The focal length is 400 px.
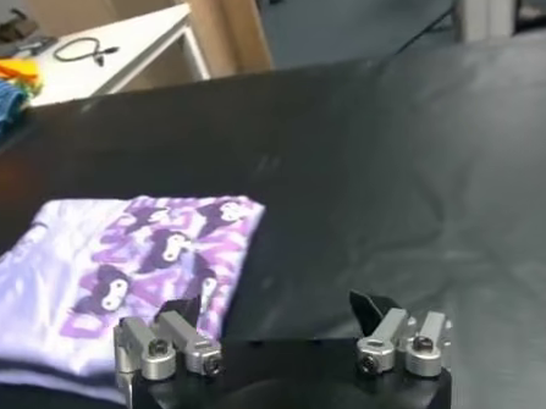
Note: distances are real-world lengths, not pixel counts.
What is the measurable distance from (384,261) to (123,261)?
0.220 meters

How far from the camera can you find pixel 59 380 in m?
0.309

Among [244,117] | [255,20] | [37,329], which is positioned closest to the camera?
[37,329]

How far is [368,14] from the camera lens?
2908 mm

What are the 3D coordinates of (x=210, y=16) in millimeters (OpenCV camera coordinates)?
(-352, -1055, 2243)

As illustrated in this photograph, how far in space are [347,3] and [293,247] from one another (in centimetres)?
336.0

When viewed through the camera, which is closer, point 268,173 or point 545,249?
point 545,249

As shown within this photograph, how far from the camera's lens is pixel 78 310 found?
0.328m

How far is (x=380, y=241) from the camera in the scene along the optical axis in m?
0.327

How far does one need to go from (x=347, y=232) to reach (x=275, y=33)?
319.0 cm

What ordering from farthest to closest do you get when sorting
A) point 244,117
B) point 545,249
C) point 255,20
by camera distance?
point 255,20
point 244,117
point 545,249

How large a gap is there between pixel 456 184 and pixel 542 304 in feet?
0.407

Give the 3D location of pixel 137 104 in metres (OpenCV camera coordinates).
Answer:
(-0.243, -0.179, 0.710)

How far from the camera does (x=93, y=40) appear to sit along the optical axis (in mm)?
1243

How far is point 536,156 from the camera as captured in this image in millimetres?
346

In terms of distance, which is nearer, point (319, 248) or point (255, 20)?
point (319, 248)

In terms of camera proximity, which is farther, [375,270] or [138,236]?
[138,236]

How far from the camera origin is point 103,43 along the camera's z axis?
1.191 m

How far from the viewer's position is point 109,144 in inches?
24.60

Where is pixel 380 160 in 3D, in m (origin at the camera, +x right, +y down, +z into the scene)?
(0.106, -0.043, 0.402)

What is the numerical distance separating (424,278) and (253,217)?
0.156 meters

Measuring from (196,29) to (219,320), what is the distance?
2079 mm

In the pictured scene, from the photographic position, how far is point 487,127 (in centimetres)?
39.1
